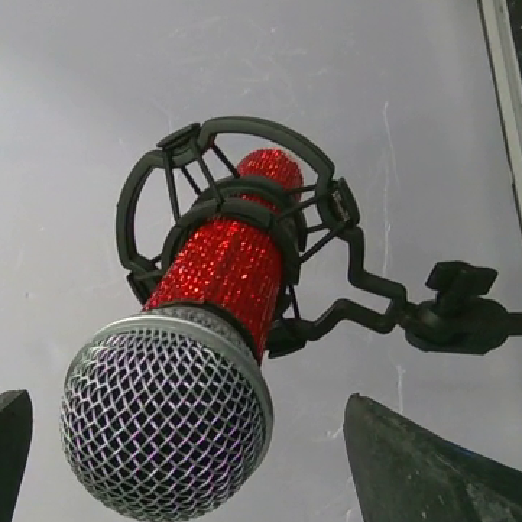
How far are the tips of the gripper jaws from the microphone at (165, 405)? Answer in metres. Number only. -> 0.03
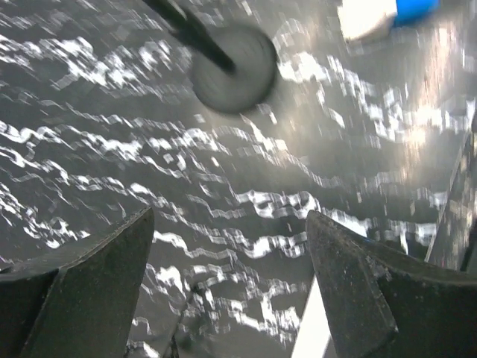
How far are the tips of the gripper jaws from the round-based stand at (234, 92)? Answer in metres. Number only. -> 0.25
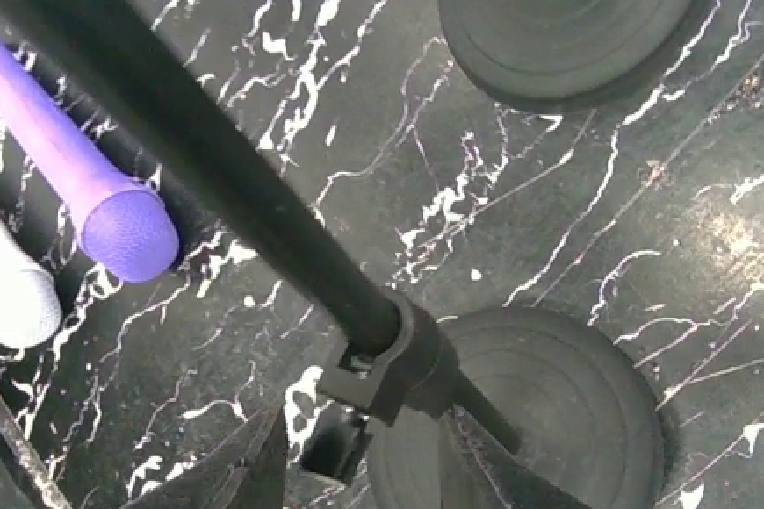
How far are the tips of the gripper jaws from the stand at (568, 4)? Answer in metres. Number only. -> 0.20
